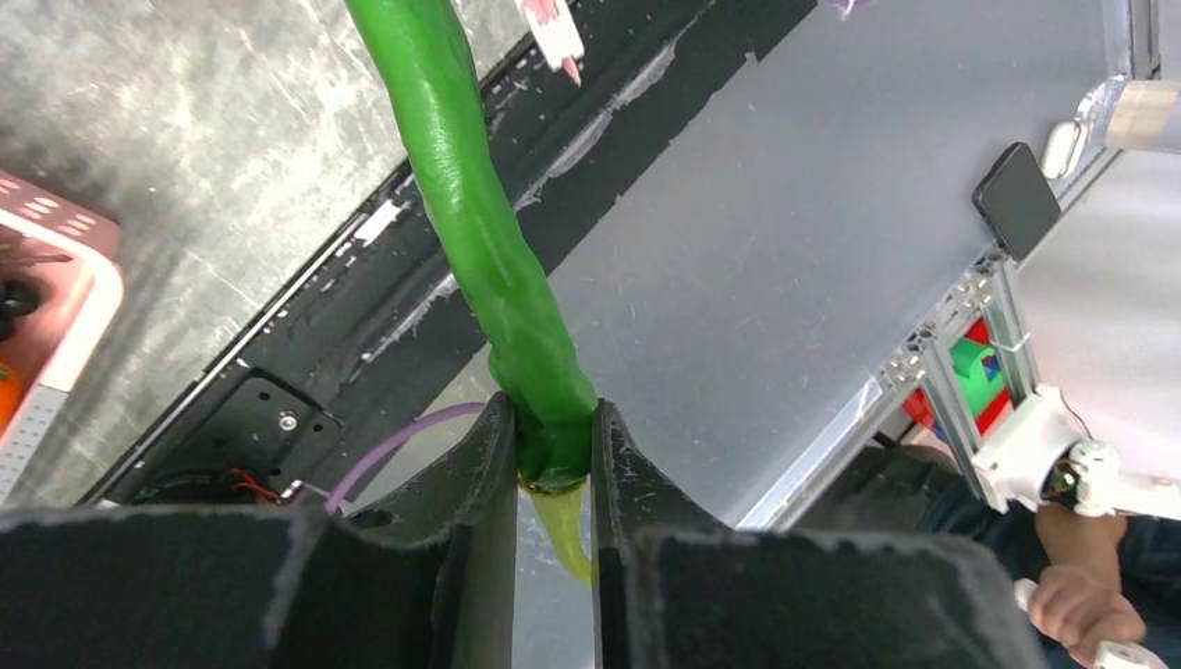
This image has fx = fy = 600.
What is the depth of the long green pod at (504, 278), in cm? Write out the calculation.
Actual size ≈ 1.7 cm
Edges: (464, 293), (541, 265)
Apparent size = √((541 - 464)² + (293 - 265)²) = 82 px
Distance = focal length · actual size / apparent size = 600 · 1.7 / 82 = 12.4 cm
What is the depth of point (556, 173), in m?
0.407
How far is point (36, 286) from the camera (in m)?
0.303
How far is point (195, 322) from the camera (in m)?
0.349
